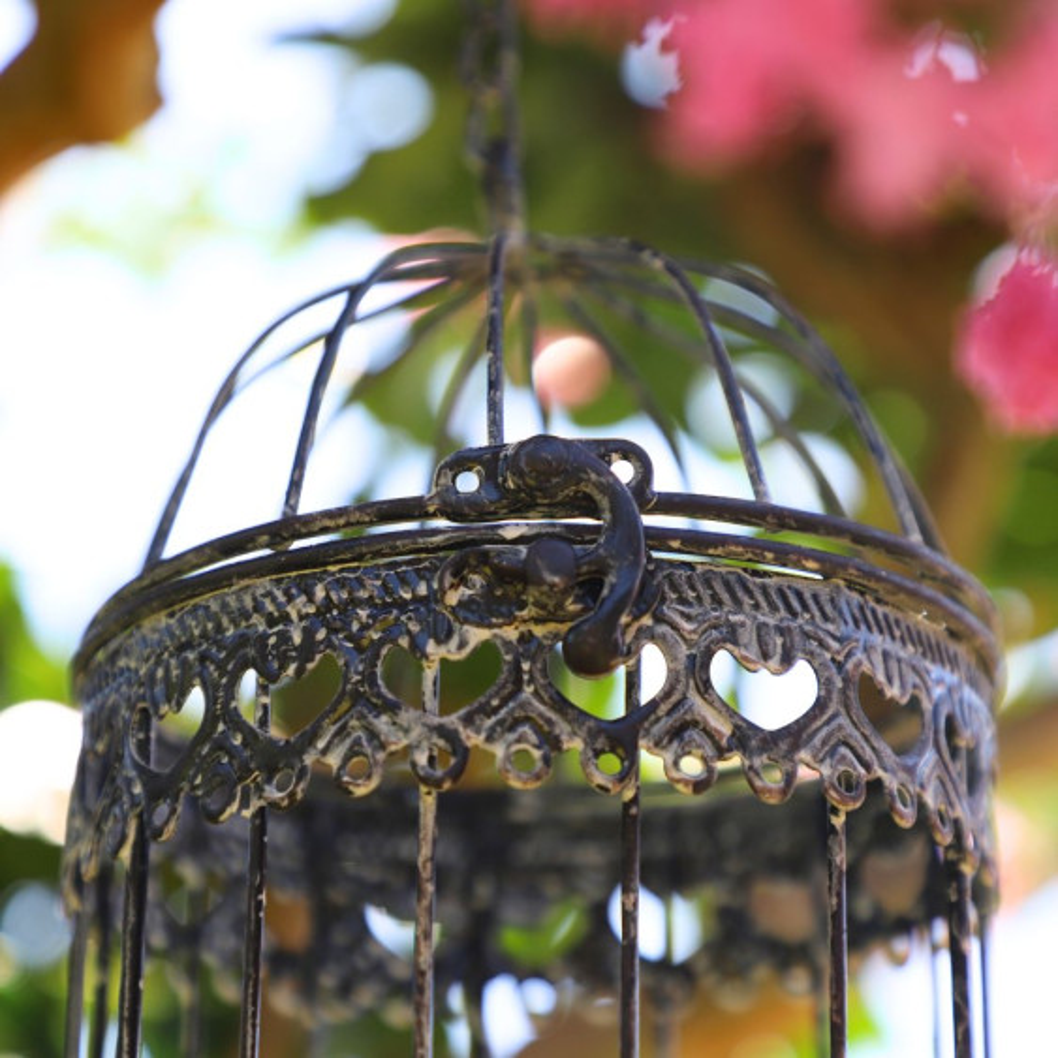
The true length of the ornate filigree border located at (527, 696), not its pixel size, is 5.3 inches.
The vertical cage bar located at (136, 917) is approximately 0.1 inches in width.
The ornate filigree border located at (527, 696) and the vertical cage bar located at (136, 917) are 3.1 inches apart.
